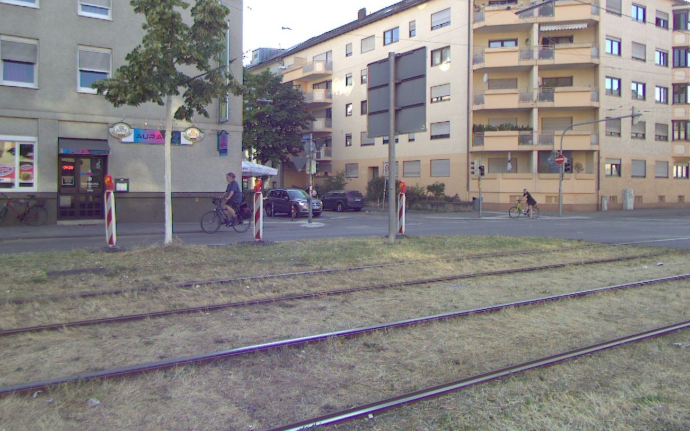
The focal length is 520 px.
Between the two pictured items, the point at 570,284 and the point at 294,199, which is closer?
the point at 570,284

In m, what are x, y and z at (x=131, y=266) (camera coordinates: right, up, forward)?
(-3.36, -0.77, 7.95)

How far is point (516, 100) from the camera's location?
36519 mm

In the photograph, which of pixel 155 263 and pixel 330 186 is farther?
pixel 330 186

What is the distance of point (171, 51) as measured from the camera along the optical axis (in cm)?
891

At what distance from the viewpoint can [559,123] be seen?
3835cm

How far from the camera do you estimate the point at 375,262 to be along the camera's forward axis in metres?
9.09

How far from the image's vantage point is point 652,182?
42.8 m

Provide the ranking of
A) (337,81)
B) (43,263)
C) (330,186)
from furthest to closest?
(337,81), (330,186), (43,263)

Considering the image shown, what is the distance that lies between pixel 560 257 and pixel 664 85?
4024cm

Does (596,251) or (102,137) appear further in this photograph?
(102,137)

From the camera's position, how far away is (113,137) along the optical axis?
61.1ft

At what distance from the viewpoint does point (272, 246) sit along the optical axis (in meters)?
10.8

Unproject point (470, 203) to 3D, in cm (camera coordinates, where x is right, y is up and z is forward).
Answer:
(704, 70, 3075)

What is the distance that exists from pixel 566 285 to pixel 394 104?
5876 mm

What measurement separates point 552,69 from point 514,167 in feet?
23.3

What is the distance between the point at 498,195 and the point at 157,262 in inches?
1253

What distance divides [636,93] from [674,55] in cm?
574

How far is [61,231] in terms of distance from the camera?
14.9 metres

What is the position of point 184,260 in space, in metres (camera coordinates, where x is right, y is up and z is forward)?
(-2.69, -0.74, 8.56)

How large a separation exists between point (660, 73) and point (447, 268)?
42615 mm

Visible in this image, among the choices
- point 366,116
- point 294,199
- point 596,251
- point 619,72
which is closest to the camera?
point 596,251

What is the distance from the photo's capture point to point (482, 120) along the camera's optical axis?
3895 centimetres
